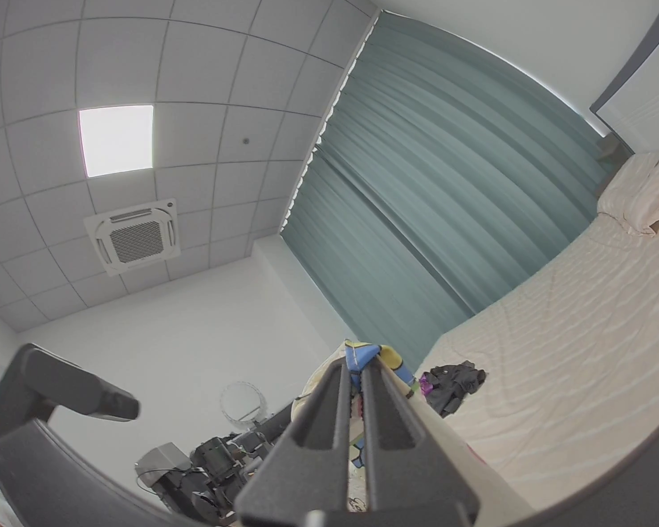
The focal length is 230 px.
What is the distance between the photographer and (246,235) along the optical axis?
327.9 cm

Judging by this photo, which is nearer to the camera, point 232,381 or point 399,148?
point 399,148

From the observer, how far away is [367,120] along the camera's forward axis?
6.606 ft

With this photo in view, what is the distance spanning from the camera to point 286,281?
3.27 metres

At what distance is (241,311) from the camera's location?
3151 millimetres

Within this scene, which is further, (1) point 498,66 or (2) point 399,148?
(2) point 399,148

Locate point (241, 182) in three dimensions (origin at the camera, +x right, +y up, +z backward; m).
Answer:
(-1.011, 0.896, -2.435)

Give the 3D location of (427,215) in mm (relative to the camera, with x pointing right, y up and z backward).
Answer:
(870, 422, -1912)

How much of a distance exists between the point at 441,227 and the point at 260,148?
197.4cm

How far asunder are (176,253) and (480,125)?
3427 millimetres

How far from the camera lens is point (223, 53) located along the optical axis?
1223mm

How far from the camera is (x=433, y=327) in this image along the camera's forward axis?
222.5 centimetres

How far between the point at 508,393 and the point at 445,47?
2.32 meters

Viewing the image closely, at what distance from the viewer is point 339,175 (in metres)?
2.49

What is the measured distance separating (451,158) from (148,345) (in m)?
3.76

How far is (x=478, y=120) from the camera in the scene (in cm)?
133.1

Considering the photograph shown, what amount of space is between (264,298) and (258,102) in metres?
2.58

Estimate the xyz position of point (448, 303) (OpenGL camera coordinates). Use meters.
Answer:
(1.125, -0.402, -2.022)

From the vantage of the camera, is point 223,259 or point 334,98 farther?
point 223,259

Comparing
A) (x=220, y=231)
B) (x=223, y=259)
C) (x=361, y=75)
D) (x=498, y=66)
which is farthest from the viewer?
(x=223, y=259)

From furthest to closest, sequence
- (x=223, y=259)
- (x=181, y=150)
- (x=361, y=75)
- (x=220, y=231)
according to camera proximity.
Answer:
1. (x=223, y=259)
2. (x=220, y=231)
3. (x=361, y=75)
4. (x=181, y=150)

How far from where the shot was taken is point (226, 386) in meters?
2.48

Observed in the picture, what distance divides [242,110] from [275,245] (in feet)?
6.99
